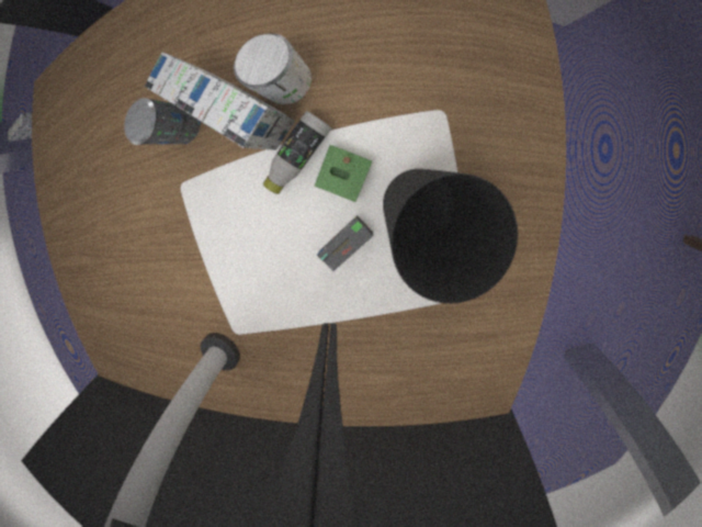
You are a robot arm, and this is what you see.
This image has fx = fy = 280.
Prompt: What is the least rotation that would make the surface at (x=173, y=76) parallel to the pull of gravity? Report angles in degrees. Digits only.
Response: 90

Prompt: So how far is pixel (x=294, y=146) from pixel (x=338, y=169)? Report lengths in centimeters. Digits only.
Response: 7.1

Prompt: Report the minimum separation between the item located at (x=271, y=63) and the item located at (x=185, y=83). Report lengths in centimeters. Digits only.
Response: 0.8

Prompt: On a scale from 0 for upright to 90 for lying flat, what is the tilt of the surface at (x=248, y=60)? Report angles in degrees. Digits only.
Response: 90

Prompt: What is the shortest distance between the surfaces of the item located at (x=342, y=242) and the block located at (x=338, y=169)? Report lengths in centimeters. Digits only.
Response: 2.3

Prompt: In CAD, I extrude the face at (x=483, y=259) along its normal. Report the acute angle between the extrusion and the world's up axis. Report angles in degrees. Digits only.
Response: 90

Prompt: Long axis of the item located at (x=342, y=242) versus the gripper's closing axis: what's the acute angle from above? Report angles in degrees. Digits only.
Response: 44

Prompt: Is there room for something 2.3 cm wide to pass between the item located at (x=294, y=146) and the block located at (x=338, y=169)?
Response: no

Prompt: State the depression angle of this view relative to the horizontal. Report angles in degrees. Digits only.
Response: 69

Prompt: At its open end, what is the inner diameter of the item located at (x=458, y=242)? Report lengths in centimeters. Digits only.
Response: 11.0

